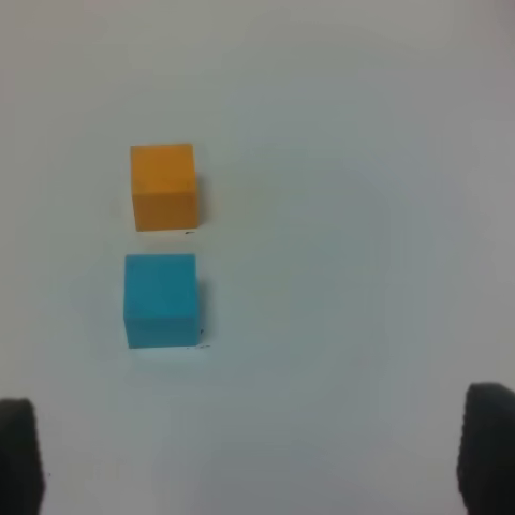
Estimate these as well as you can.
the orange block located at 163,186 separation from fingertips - 11.8in.
